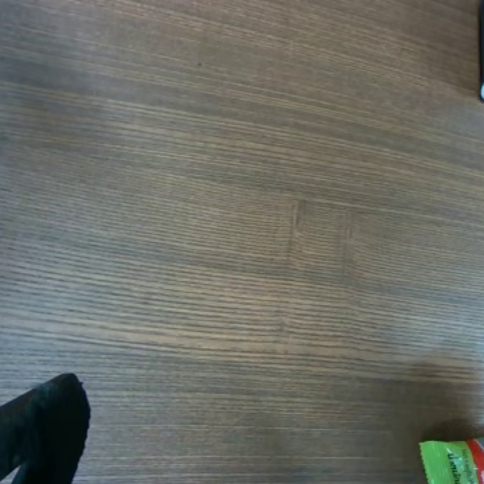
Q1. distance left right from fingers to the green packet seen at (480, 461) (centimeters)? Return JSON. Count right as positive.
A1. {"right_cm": 9.9}

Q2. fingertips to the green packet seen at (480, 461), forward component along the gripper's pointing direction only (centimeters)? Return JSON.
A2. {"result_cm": 9.5}

